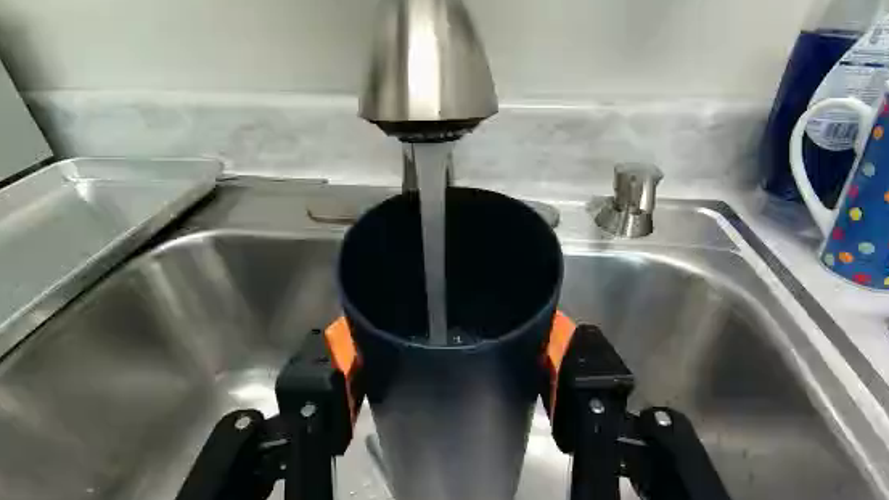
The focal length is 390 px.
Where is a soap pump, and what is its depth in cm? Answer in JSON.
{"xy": [627, 200], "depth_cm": 35.3}
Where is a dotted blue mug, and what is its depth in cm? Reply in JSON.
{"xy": [888, 185], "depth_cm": 26.3}
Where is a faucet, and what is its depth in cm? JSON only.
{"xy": [430, 58], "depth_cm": 13.2}
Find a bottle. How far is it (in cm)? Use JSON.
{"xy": [820, 82], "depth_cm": 30.5}
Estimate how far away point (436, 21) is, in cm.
13.6
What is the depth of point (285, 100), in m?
0.44
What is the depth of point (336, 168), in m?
0.47
